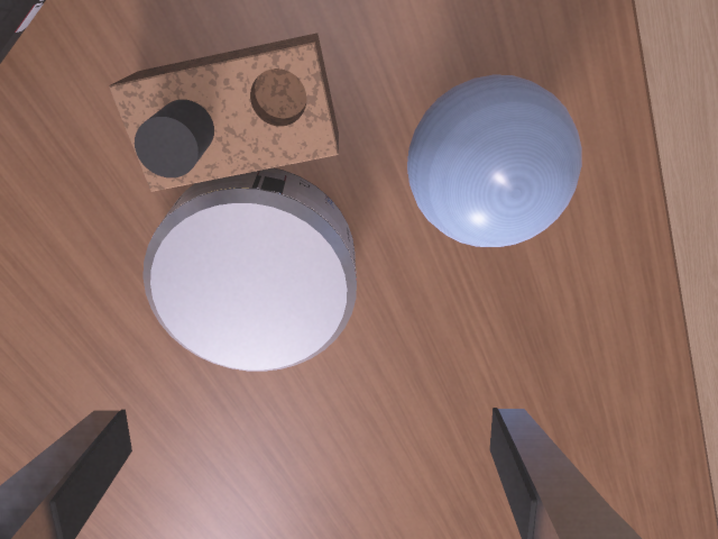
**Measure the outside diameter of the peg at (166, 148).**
19 mm

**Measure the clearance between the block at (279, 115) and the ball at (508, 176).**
25 mm

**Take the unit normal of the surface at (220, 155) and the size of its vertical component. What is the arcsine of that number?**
90°

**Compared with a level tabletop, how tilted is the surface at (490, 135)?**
36°

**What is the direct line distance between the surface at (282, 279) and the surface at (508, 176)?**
94 mm

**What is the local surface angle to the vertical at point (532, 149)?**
66°

